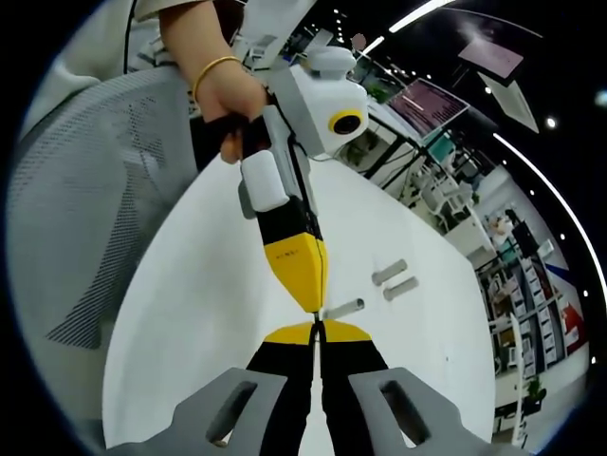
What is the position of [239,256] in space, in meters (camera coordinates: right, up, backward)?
(-0.089, -0.029, -0.229)

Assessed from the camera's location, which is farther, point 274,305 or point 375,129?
point 375,129

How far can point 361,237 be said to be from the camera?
38.3cm

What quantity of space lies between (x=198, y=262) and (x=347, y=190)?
1.174 feet

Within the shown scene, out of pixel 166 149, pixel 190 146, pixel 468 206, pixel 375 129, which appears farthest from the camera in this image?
pixel 468 206

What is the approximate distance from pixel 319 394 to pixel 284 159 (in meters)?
0.24

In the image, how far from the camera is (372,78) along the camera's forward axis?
386.6cm

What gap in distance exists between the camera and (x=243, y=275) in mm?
218

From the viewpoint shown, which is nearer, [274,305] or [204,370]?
[204,370]

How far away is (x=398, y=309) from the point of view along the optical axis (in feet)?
1.07

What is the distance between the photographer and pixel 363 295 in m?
0.30

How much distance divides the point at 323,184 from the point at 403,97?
61.1 centimetres

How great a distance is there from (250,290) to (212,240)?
2.93 inches

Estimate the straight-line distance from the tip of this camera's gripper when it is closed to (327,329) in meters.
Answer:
0.03

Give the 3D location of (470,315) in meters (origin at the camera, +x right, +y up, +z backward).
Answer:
(0.568, -0.302, -0.510)

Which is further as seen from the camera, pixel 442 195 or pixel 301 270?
pixel 442 195

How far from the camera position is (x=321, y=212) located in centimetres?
35.8

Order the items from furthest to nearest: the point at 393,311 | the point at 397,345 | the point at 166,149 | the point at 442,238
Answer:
1. the point at 442,238
2. the point at 393,311
3. the point at 397,345
4. the point at 166,149

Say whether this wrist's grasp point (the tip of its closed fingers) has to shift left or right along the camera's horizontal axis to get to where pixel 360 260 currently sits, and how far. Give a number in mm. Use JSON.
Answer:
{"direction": "right", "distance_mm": 79}

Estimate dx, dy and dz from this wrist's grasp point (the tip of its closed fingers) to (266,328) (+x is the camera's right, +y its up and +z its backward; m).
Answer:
(-0.056, -0.043, -0.072)

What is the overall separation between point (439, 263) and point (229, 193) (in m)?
0.61

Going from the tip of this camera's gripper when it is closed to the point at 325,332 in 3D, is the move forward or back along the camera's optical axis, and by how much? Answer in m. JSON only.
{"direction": "back", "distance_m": 0.030}

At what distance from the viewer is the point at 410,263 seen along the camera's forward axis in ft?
1.43

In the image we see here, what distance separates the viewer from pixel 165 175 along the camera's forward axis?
20.0cm

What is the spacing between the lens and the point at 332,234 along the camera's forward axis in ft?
1.12

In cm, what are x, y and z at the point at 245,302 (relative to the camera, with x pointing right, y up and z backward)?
(-7.5, -7.7, -20.1)

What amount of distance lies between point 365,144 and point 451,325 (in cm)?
227.2
